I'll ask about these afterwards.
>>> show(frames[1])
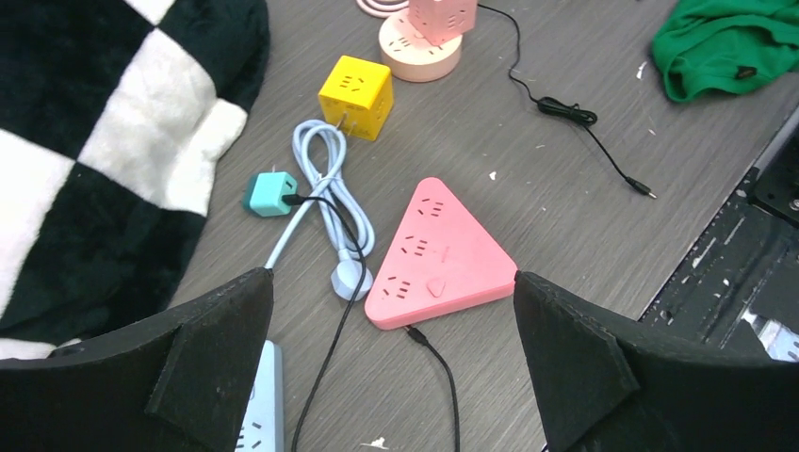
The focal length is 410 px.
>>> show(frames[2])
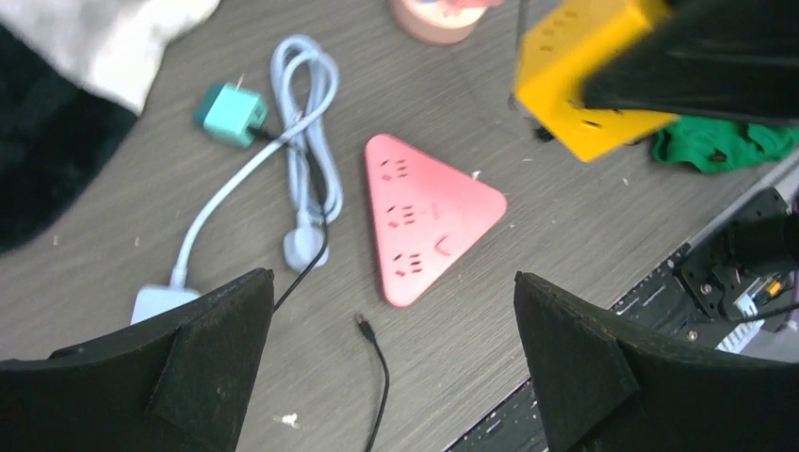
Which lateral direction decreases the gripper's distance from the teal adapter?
Left.
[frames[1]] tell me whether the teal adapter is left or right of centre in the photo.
Left.
